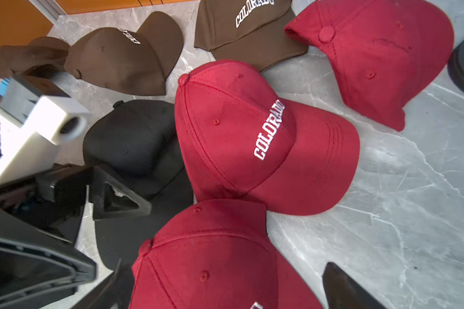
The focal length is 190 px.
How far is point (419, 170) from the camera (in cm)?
23.4
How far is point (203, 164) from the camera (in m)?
0.246
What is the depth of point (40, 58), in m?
0.415
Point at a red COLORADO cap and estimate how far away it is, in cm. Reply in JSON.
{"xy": [270, 150], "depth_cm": 23.0}
